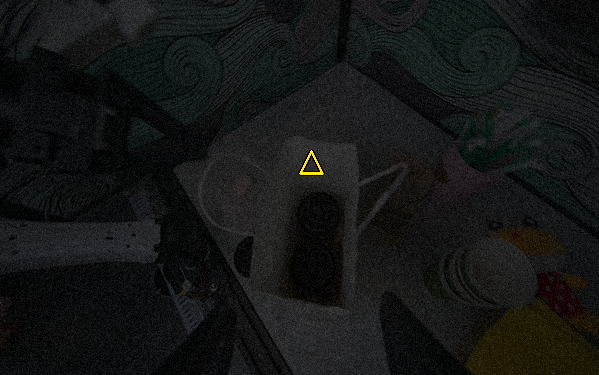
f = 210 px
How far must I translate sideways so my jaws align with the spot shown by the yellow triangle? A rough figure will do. Taken left-right from the claw, the spot shown by the yellow triangle is located 1 cm right.
